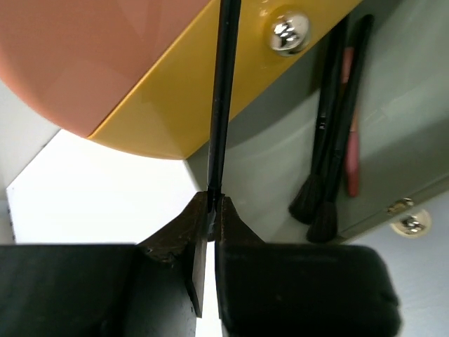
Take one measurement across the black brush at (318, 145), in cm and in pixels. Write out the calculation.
Real size ≈ 15.9 cm
Opposite edges: (301, 221), (347, 22)
Size in pixels = √((347 - 301)² + (221 - 22)²) = 204 px
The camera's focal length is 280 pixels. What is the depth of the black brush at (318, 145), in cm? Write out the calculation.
Distance = focal length · real size / size in pixels = 280 · 15.9 / 204 = 21.8 cm
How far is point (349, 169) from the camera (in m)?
0.21
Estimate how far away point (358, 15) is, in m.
0.21
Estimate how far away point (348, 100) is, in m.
0.21
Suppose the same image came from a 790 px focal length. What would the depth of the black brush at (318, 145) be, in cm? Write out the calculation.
Distance = focal length · real size / size in pixels = 790 · 15.9 / 204 = 61.6 cm
